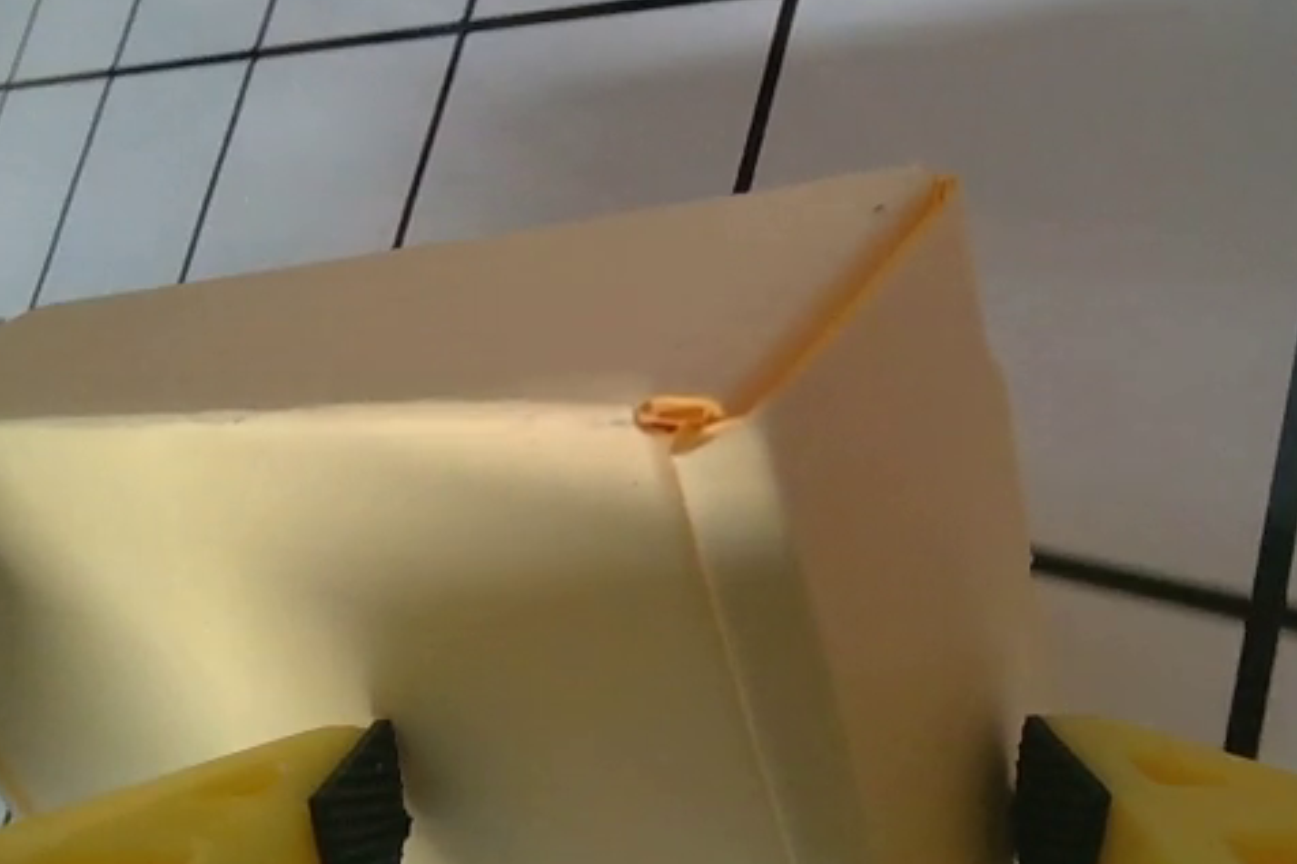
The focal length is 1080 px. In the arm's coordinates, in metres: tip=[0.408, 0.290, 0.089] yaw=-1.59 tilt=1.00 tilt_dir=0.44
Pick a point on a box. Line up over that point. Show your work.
Box: pixel (628, 644)
Spot straight below the gripper: (704, 779)
Gap right in the image ≈ 0.012 m (measured in the arm's xy plane; from this camera angle, the point appears left of the landing spot)
Gap up in the image ≈ 0.007 m
Image right, in the arm's axes = (cos(yaw), sin(yaw)) = (cos(-1.59), sin(-1.59)) = (-0.019, -1.000)
Image up, in the arm's axes = (-sin(yaw), cos(yaw)) = (1.000, -0.019)
Move = gap right × image right + gap up × image up = 0.012 × (-0.019, -1.000) + 0.007 × (1.000, -0.019) = (0.007, -0.012) m
Goal = tip + move = (0.408, 0.290) + (0.007, -0.012) = (0.415, 0.278) m
Distance to move = √(0.007² + (-0.012)²) = 0.014 m
Lined up before the move (within 0.02 m)? 0.014 < 0.02, so yes
